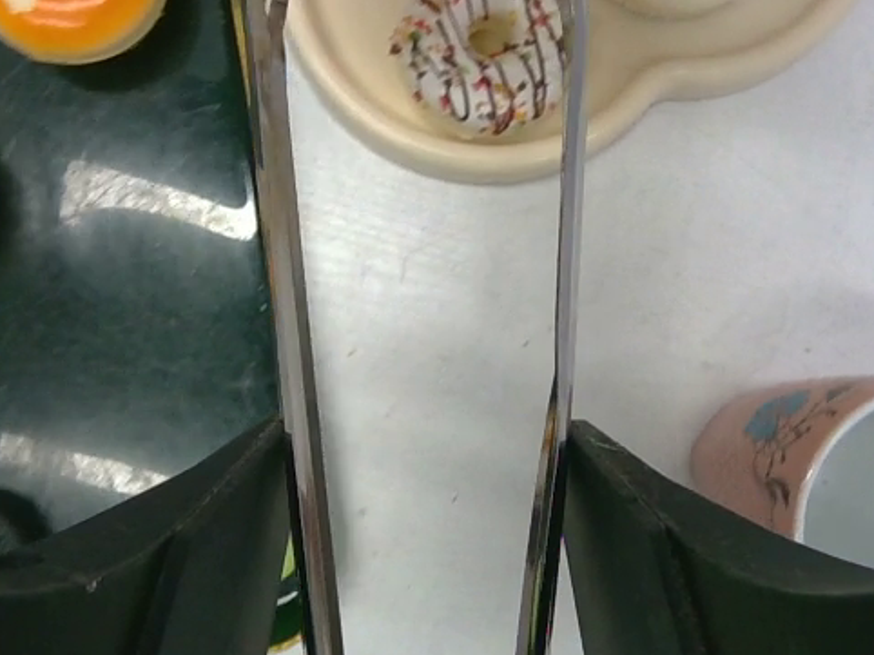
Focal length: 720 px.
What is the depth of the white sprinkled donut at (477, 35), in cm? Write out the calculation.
Real span ≈ 6.0 cm
Edge pixels: (392, 40), (560, 34)
Apparent span = √((560 − 392)² + (40 − 34)²) = 168 px
Depth = focal length × real span ÷ apparent span = 720 × 6.0 ÷ 168 = 25.7 cm
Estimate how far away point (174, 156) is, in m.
0.276
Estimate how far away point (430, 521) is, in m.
0.289
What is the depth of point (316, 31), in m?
0.269
